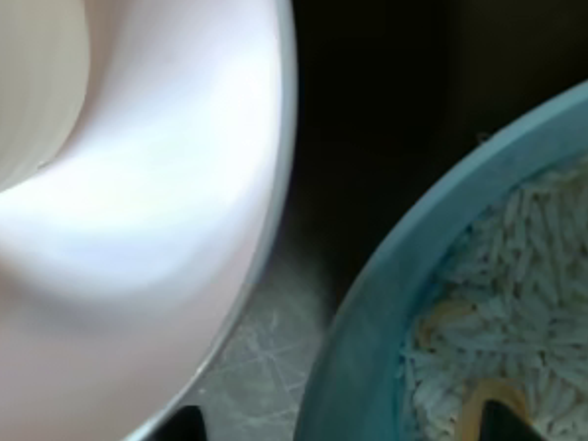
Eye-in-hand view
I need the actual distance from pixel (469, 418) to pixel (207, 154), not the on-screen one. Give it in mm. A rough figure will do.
70 mm

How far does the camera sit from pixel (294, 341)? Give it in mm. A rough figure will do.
129 mm

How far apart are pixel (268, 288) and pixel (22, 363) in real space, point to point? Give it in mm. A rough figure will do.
50 mm

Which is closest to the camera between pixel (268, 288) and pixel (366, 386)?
pixel (366, 386)

